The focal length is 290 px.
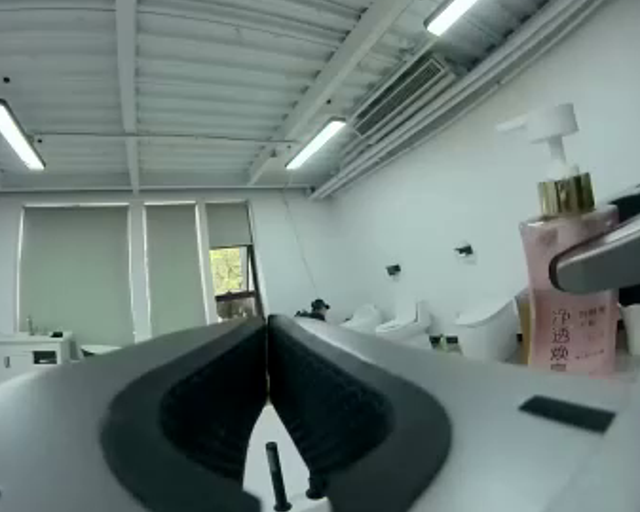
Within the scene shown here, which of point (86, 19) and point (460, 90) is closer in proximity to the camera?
point (86, 19)

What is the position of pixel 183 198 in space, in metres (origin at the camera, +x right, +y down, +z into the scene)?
(-1.986, -0.791, 3.813)

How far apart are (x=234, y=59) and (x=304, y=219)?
311.8 centimetres

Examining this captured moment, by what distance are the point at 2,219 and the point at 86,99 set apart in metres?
2.482

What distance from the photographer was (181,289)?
3.710m

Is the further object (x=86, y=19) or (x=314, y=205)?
(x=314, y=205)

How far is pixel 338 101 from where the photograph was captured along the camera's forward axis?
274.6 centimetres

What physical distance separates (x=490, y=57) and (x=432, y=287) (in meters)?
2.626

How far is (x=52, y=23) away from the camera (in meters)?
0.890

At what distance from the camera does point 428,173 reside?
3.404m

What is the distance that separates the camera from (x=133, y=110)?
6.049ft

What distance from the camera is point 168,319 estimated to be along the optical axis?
357.0 centimetres

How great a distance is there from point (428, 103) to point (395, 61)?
609 mm

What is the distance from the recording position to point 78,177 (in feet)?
9.246

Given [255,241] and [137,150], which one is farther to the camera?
[255,241]

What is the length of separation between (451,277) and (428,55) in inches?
95.90

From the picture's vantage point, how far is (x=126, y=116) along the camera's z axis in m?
1.871

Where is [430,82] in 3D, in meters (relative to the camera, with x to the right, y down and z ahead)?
(1.113, -1.563, 2.366)

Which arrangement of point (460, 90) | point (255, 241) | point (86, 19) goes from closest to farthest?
point (86, 19) → point (460, 90) → point (255, 241)

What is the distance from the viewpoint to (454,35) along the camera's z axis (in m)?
2.059

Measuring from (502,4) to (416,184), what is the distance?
7.268ft

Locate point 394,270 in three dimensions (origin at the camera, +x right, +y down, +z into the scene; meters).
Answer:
(1.012, 0.209, 4.063)

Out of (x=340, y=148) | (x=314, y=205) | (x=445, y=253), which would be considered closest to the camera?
(x=445, y=253)
